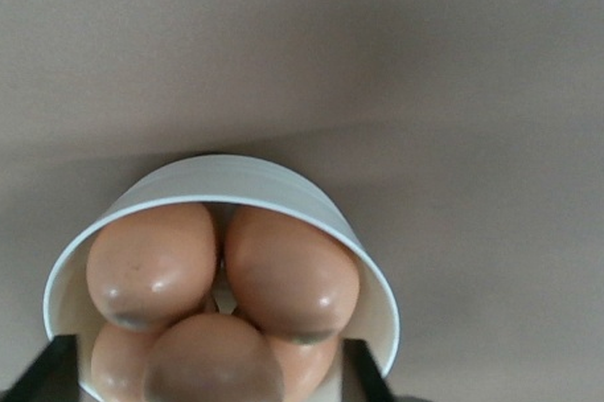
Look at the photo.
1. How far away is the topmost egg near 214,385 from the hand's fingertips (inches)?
0.8 in
